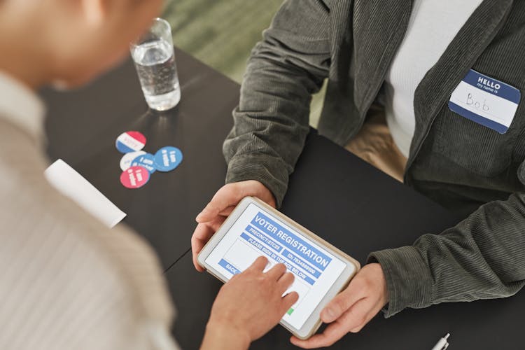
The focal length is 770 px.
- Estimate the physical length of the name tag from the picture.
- 89 millimetres.
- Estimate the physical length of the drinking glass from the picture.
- 140 millimetres.
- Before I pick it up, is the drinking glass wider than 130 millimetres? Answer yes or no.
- No.
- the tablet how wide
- 127 millimetres.
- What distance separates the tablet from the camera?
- 984 millimetres.
